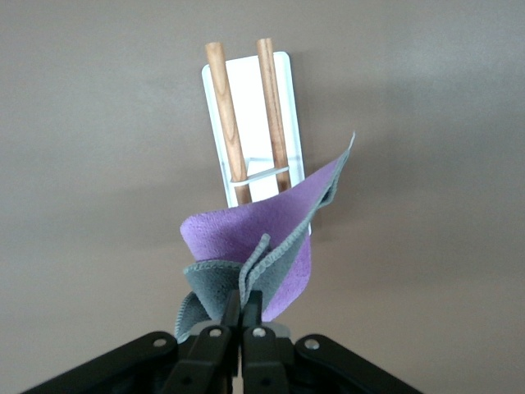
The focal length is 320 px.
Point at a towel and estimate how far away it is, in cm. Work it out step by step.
Position in the image: (228, 254)
Edge pixels: (249, 204), (295, 298)
Apparent size = √((295 − 249)² + (298 − 204)²) = 105 px
Actual size ≈ 7.8 cm
Distance = focal length × actual size / apparent size = 320 × 7.8 / 105 = 23.8 cm
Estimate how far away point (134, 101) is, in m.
0.40
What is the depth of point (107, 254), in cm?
46.0
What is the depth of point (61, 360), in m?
0.52
